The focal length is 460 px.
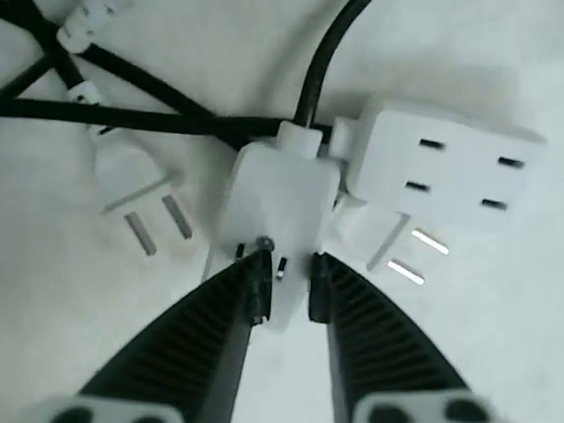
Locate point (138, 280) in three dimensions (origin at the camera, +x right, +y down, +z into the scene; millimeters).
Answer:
(-48, 23, 156)

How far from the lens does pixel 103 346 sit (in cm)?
16.5

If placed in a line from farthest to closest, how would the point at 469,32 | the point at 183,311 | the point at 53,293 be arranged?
the point at 53,293 → the point at 469,32 → the point at 183,311

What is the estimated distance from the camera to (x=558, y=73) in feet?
0.44

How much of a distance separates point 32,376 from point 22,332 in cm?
1.9

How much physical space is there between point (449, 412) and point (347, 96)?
93 mm

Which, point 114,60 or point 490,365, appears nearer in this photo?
point 114,60

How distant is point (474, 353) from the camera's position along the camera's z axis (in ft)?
0.54

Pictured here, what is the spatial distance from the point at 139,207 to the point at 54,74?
0.05 metres

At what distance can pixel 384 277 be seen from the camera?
157 millimetres

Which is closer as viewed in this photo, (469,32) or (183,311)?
(183,311)

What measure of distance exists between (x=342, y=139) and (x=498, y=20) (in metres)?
0.06

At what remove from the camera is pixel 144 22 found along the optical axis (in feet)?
0.43

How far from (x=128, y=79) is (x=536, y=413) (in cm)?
18.9

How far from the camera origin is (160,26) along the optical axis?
0.435ft

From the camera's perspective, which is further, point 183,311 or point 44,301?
point 44,301

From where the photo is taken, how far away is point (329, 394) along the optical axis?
171 mm

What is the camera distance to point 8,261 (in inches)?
6.04

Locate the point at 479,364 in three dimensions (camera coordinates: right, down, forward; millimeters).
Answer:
(73, 57, 167)

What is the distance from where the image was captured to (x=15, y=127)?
0.14 metres

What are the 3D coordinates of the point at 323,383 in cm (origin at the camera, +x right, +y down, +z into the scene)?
(1.5, 6.4, 17.0)

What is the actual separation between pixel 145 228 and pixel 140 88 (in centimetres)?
4.4

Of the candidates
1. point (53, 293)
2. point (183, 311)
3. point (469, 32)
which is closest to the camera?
point (183, 311)
